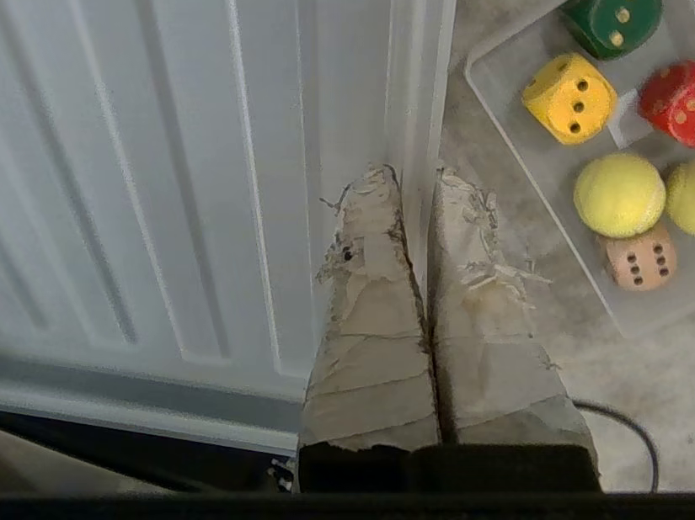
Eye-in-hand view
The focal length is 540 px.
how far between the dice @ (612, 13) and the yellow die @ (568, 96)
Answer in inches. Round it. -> ~2in.
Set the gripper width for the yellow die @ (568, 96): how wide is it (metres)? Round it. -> ~0.06m.
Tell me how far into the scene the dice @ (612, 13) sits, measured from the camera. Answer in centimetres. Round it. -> ~35cm.
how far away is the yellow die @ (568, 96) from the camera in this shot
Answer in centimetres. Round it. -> ~37cm.
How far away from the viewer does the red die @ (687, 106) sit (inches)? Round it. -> ~15in.
